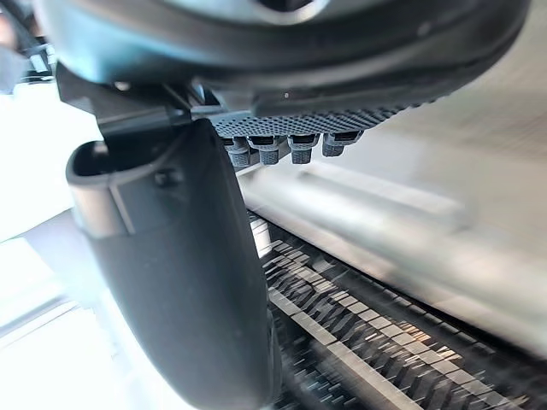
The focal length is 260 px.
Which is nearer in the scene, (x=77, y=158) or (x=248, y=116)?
(x=77, y=158)

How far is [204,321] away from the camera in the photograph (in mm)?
60

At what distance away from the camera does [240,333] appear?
6.6cm

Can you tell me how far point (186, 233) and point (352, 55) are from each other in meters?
0.045

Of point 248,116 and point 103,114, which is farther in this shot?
point 248,116

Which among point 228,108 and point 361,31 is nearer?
point 361,31

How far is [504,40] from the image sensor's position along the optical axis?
4.6cm

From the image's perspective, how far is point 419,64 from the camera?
0.046 m

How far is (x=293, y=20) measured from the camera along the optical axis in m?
0.041

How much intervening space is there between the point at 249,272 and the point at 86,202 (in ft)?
0.126

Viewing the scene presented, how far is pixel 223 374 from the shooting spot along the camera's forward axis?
68 millimetres

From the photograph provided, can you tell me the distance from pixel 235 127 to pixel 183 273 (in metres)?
0.053

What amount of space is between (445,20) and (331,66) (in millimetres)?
19

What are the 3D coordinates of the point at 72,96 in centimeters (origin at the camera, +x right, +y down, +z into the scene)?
(-4.1, -2.2, 5.0)

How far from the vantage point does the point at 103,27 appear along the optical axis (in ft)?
0.137

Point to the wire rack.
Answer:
[359,341]

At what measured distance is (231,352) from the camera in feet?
0.217

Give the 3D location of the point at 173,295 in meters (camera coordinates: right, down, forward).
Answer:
(-0.023, 0.019, 0.056)
